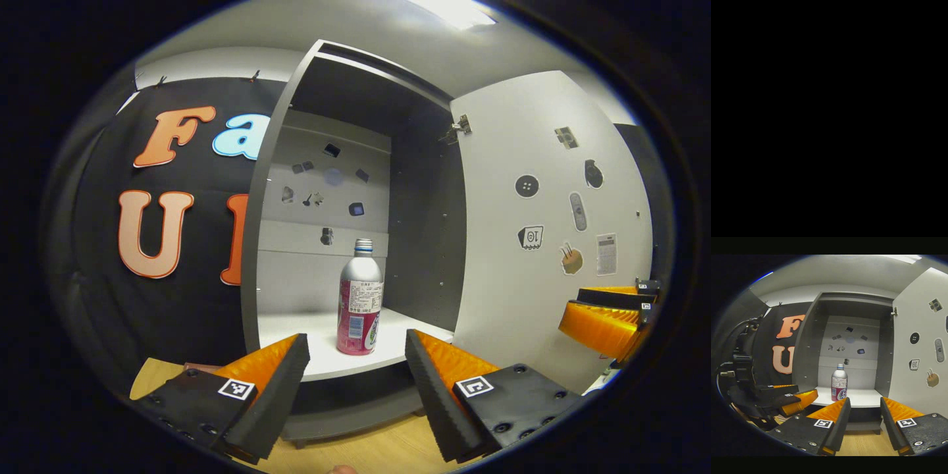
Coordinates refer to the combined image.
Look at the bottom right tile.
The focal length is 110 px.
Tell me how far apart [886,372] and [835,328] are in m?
0.387

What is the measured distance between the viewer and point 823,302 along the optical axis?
1.409 ft

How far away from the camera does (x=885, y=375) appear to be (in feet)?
1.259

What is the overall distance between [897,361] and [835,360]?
341mm

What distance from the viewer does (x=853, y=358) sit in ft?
1.819

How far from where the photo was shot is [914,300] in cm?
18.9

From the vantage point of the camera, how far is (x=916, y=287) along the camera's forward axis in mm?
160

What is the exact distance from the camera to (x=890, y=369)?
1.112 ft

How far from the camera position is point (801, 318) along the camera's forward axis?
84.1 cm

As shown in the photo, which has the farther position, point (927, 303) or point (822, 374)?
point (822, 374)

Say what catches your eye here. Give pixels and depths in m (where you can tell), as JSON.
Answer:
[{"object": "cabinet", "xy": [807, 349], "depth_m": 0.433}, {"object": "wooden tabletop", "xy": [863, 442]}]

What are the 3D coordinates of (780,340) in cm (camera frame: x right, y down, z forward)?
(-43.6, -14.2, 83.7)

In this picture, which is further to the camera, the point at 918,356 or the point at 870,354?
the point at 870,354

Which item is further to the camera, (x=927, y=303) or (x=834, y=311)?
(x=834, y=311)

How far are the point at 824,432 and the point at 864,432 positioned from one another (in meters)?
0.475

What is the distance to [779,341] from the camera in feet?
2.749

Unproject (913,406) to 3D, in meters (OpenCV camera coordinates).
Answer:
(0.191, 0.147, 0.166)

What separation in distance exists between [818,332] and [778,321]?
59.9 cm
